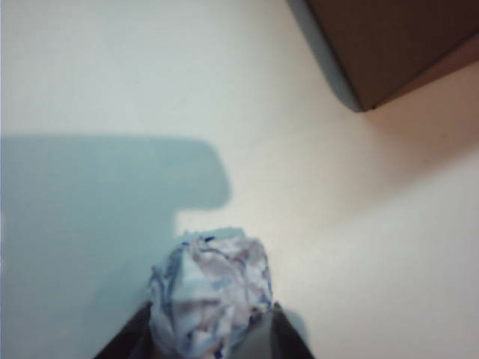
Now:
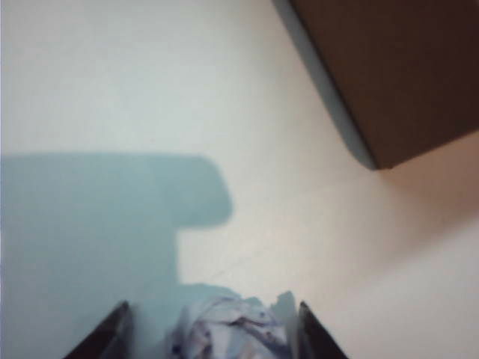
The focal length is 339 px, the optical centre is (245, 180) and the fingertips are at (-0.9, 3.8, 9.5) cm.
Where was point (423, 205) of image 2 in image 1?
[406, 145]
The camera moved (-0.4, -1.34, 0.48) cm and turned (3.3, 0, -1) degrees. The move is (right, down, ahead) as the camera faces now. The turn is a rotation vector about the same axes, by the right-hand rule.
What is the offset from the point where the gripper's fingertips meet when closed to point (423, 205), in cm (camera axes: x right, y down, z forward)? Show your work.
In image 1: (406, 145)
Lens distortion: small
Corrected for the turn = (406, 145) rotated by (-3.3, 0, 1) degrees = (406, 167)
Shift in y = 167 − 205 = -38 px
Pixels from centre = 167 − 180 = -13 px
Depth = (focal length × move down − pixels from centre × move ahead) ÷ shift = (339 × (-1.34) − (-13) × 0.48) ÷ (-38) = (-454.26 − (-6.24)) ÷ (-38) = -448.02 ÷ (-38) = 11.8 cm
Right of the camera = (x − centre x) × depth ÷ focal length = (423 − 245) × 11.8 ÷ 339 = 6.2 cm
Down from the camera = (y − centre y) × depth ÷ focal length = (205 − 180) × 11.8 ÷ 339 = 0.9 cm
From the fingertips = (right, down, depth) − fingertips = (6.2, 0.9, 11.8) − (-0.9, 3.8, 9.5) = (7.1, -2.9, 2.3) cm
Is that point where the fingertips would close? no
